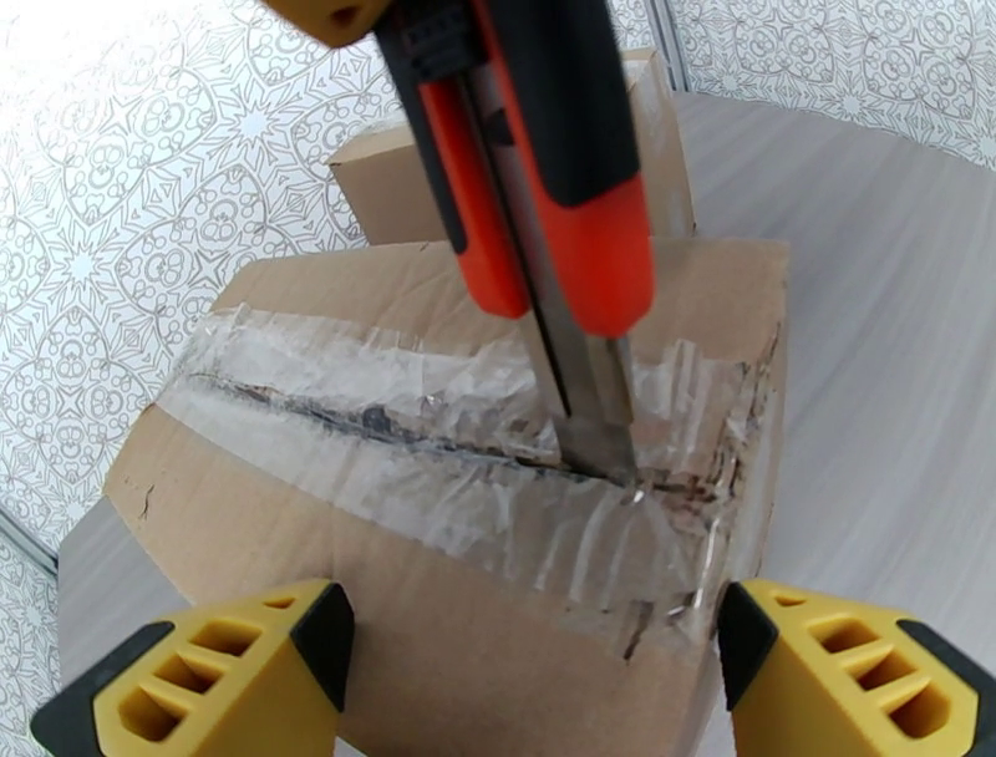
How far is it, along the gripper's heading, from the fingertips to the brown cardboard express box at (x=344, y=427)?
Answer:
5.2 cm forward.
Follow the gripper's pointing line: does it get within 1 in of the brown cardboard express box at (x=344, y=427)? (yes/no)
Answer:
no
